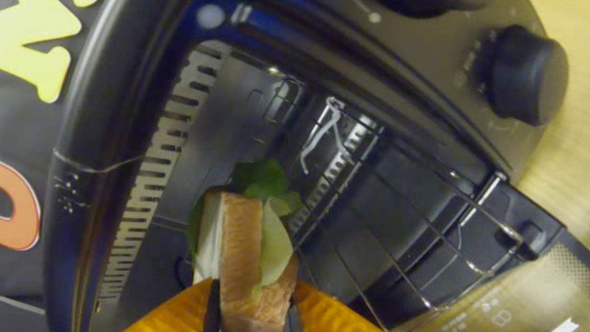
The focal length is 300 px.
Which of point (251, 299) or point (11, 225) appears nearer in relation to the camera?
point (251, 299)

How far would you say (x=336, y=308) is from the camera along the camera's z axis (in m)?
0.11

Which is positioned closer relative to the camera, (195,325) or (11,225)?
(195,325)

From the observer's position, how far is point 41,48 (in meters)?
0.33

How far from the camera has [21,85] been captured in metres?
0.33

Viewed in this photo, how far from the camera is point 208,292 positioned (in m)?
0.12

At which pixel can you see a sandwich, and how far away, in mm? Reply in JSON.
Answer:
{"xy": [243, 277], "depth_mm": 115}

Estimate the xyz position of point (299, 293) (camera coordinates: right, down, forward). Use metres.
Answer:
(0.004, 0.067, 0.126)

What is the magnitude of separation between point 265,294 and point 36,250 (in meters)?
0.63

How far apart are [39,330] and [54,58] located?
2.582ft

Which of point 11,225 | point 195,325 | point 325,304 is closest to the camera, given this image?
point 195,325

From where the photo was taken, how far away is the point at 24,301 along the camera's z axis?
0.44 meters

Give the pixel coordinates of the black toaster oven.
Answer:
(299,100)

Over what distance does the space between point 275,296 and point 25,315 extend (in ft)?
2.81

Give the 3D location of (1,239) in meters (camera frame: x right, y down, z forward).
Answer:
(-0.621, 0.193, 0.394)

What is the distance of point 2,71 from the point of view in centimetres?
30.9

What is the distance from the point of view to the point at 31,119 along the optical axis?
14.35 inches

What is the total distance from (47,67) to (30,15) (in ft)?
0.42

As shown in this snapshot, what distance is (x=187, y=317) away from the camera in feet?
0.33
